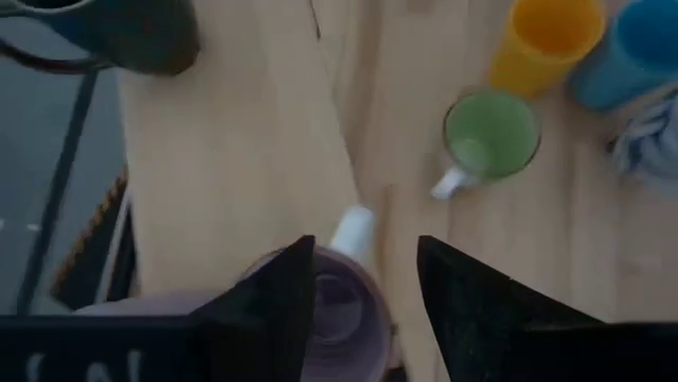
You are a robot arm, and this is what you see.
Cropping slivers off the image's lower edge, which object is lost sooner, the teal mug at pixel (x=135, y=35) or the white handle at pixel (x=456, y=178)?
The white handle
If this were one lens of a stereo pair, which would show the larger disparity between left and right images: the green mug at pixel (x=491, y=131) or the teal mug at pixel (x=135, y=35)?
The teal mug
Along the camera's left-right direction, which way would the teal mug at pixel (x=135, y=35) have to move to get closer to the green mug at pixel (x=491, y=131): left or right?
Right
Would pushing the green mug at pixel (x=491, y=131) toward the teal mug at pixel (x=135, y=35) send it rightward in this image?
No
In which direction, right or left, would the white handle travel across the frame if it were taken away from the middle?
Right
